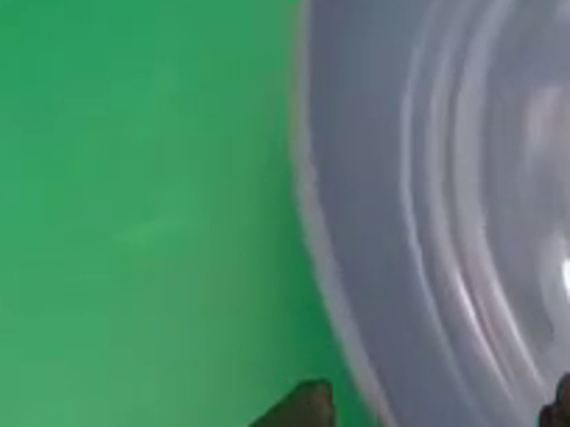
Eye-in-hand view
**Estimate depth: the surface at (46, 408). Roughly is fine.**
Roughly 136mm.

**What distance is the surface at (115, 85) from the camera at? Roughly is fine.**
Roughly 164mm.

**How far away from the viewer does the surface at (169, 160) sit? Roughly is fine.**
Roughly 157mm.

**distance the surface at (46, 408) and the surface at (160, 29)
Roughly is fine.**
Roughly 72mm.

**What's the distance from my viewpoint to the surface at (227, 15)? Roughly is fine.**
Roughly 173mm.

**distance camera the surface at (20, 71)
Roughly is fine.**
Roughly 164mm.

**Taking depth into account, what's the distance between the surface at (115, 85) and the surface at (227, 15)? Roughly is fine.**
Roughly 25mm.

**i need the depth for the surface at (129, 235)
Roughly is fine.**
Roughly 150mm.

